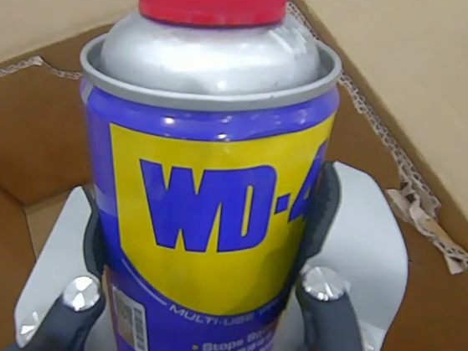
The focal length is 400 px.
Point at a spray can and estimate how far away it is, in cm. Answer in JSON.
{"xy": [209, 96], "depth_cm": 7.8}
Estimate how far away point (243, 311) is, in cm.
10.7
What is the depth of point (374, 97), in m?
0.186
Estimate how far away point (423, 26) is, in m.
0.191
